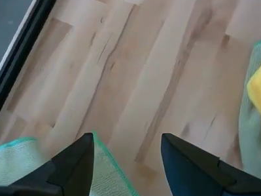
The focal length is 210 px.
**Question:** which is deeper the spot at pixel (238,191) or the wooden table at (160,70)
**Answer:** the wooden table at (160,70)

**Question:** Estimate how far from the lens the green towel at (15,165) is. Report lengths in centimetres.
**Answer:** 22.6 cm

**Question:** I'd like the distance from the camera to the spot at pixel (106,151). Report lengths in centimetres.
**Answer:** 22.0 cm

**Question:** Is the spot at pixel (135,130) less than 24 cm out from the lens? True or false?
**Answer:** false

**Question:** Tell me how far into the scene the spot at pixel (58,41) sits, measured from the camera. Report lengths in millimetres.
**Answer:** 344 mm

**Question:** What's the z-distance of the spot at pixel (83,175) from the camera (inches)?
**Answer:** 3.1 in

